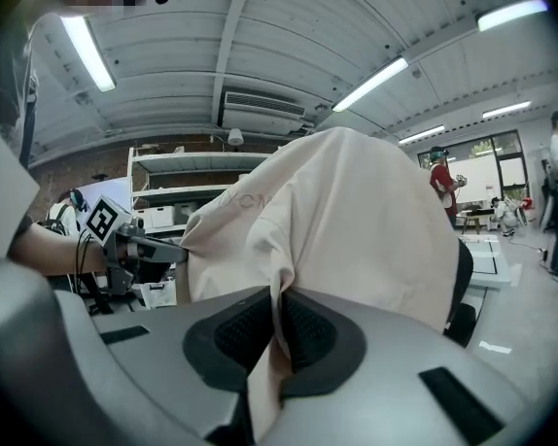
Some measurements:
**distance point (395, 123) and point (199, 195)
Report lengths in m.**
4.66 m

**the depth at point (376, 256), in m?**
0.12 m

**How much farther from the viewer is point (395, 123) than point (213, 86), in m?**
1.11 m

**Give me the range from the camera to point (199, 195). Report lengths in m.**
2.03 m

**At what distance from the camera does point (233, 94) appear, in m?**
1.53 m

